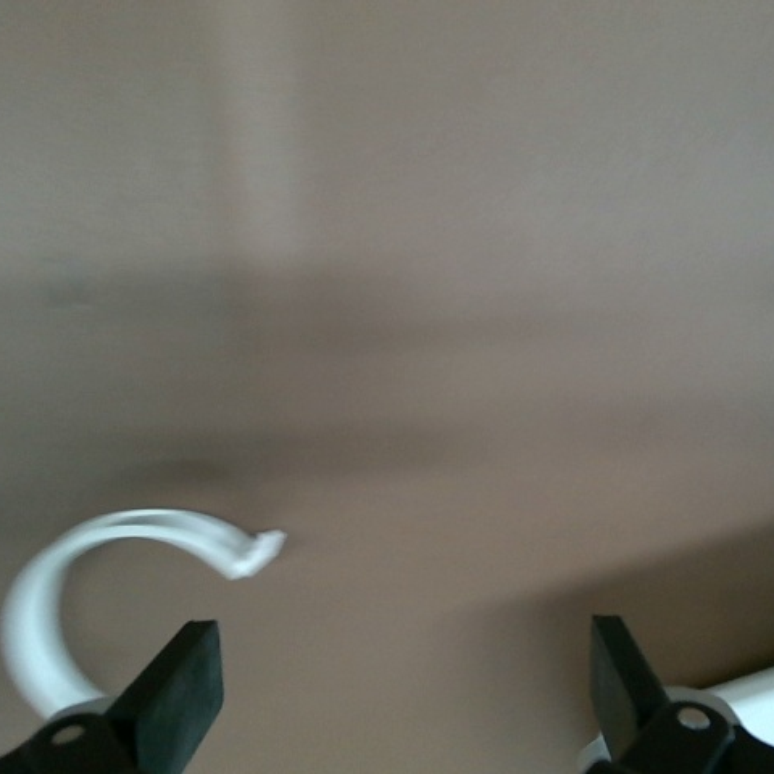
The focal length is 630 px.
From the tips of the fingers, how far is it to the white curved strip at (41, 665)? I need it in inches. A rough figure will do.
The white curved strip at (41, 665) is 15 in away.
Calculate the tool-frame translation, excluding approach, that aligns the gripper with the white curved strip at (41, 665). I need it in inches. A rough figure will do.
Aligning the claw with the white curved strip at (41, 665) in gripper coordinates takes 10 in to the left and 5 in down.
